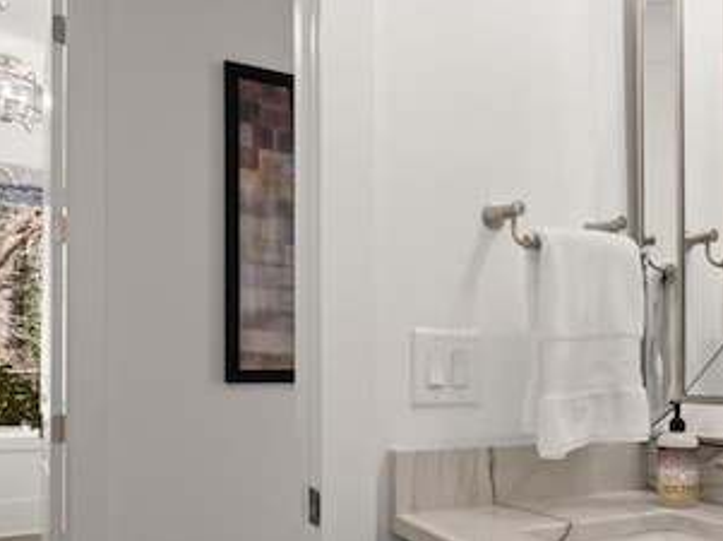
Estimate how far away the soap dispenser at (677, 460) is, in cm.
128.0
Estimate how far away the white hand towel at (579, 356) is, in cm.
122.8
